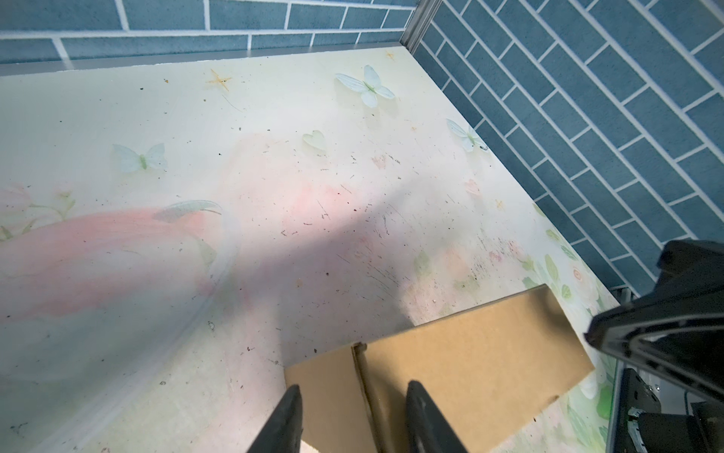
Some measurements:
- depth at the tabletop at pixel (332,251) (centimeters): 28.6
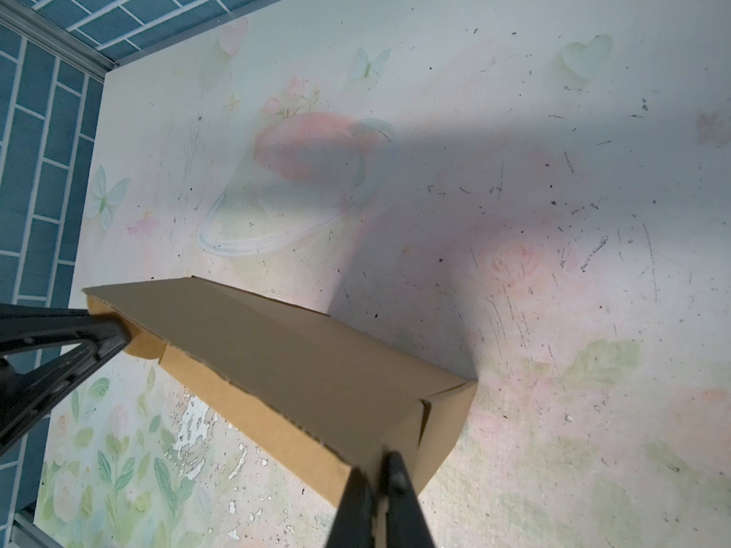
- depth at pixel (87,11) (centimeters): 51.9
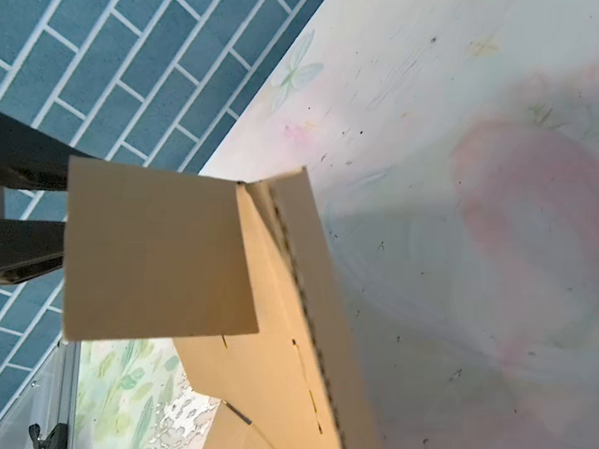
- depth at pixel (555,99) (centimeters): 24.7
